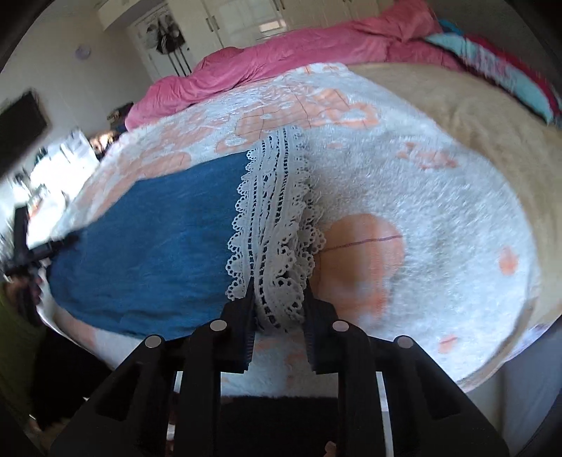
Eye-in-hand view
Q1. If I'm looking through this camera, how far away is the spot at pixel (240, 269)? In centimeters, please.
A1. about 14.3cm

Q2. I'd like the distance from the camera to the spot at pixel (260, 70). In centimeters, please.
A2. about 65.3cm

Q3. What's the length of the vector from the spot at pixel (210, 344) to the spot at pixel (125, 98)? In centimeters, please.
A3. about 324.9cm

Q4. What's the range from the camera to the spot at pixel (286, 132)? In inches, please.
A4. about 8.3in

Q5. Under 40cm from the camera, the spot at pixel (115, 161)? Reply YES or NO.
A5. NO

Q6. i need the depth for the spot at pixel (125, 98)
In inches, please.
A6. about 74.6in

